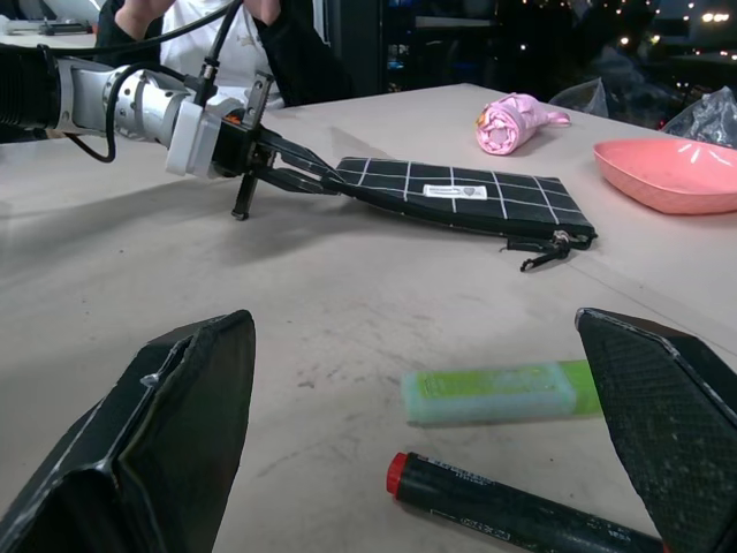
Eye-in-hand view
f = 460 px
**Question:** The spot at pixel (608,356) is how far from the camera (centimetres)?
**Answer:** Around 8.8 centimetres.

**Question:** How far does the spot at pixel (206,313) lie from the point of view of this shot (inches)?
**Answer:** Roughly 11.1 inches.

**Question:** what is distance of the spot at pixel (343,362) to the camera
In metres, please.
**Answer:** That's 0.245 metres.

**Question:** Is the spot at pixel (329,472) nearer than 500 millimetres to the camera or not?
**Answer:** yes

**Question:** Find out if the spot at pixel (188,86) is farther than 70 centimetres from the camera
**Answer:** no

